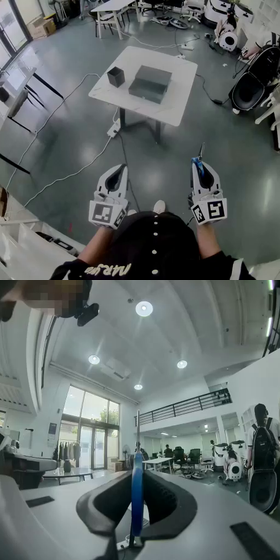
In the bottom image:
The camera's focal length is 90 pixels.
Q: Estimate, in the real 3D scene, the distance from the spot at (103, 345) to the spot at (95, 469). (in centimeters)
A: Around 613 cm, point to point.
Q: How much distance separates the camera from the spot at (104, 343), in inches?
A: Maybe 130 in.
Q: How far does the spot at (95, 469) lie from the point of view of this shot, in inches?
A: About 169 in from the camera.
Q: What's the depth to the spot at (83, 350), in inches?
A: I'd say 133 in.
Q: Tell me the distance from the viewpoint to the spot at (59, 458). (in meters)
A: That's 2.81 m.
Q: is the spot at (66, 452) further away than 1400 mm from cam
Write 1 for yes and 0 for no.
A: 1
